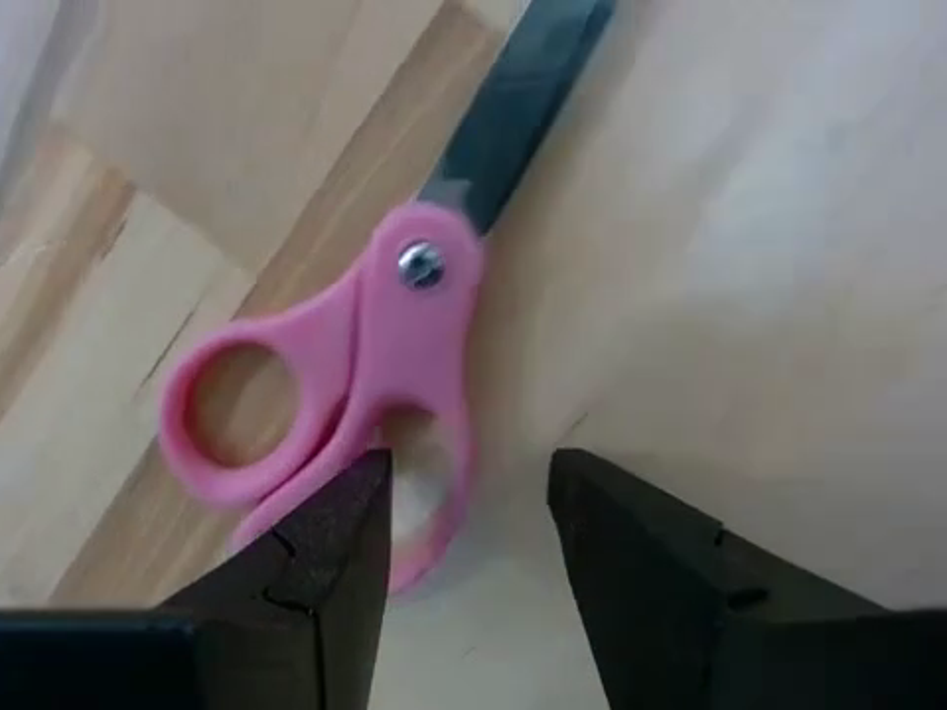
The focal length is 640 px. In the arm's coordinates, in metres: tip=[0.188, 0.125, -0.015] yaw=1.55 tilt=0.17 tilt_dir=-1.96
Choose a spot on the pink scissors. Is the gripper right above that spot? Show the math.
Pink scissors: pixel (356, 385)
Going straight down, the gripper lands at: (479, 473)
Offset right in the image ≈ -0.017 m
Offset up in the image ≈ 0.019 m
Image right, in the arm's axes = (cos(yaw), sin(yaw)) = (cos(1.55), sin(1.55)) = (0.021, 1.000)
Image up, in the arm's axes = (-sin(yaw), cos(yaw)) = (-1.000, 0.021)
Move = offset right * image right + offset up * image up = -0.017 * (0.021, 1.000) + 0.019 * (-1.000, 0.021) = (-0.019, -0.017) m
New position = tip + move = (0.188, 0.125) + (-0.019, -0.017) = (0.169, 0.108) m
Distance to move = sqrt((-0.019)^2 + (-0.017)^2) = 0.025 m
Lined up (within 0.02 m)? 0.025 >= 0.02, so no
